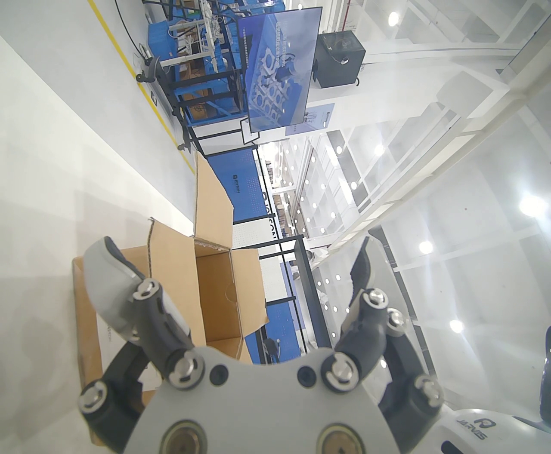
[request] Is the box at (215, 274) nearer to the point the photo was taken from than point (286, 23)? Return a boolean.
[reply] true
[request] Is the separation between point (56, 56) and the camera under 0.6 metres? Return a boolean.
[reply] false
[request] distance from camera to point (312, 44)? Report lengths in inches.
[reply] roughly 83.9 inches
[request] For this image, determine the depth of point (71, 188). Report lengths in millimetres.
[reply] roughly 268 millimetres
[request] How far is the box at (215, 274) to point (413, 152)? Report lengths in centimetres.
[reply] roughly 523.2 centimetres
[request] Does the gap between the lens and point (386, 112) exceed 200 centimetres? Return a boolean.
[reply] true
